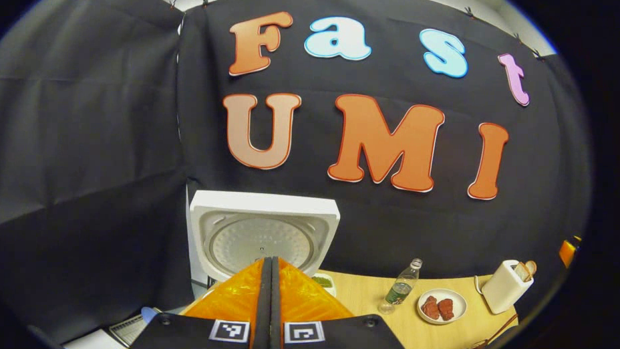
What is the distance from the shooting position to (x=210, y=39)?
2.530 feet

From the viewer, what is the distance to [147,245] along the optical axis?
65.7 cm

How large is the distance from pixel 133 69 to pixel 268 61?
552 mm

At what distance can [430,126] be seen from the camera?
60.3 centimetres

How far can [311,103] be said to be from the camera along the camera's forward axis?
70.7 cm

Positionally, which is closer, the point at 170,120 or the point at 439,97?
the point at 439,97

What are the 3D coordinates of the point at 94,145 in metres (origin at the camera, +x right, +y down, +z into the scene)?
(-0.629, -0.102, 0.384)

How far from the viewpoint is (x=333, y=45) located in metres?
0.646

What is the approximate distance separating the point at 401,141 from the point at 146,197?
0.937 metres

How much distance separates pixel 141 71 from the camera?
55.8 centimetres

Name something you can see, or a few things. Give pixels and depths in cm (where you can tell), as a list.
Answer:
- white chopstick holder (505, 287)
- worktop (371, 295): 59.8 cm
- clear bottle (401, 286)

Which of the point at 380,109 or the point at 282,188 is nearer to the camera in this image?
the point at 380,109

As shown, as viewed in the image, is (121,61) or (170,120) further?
(170,120)

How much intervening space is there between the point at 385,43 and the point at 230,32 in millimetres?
686

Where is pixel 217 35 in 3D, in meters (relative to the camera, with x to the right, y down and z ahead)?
(-0.407, -0.773, 0.757)

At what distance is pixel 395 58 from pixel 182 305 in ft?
6.203

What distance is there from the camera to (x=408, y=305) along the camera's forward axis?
52.5 centimetres

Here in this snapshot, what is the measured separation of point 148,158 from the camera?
642mm
